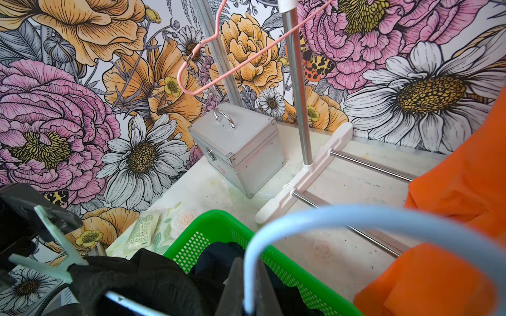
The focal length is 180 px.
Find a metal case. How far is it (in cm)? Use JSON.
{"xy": [236, 135], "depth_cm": 45.5}
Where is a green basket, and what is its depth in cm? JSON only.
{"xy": [215, 226], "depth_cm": 41.3}
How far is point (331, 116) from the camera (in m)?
0.571
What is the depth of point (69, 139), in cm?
47.3
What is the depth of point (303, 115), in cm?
36.3
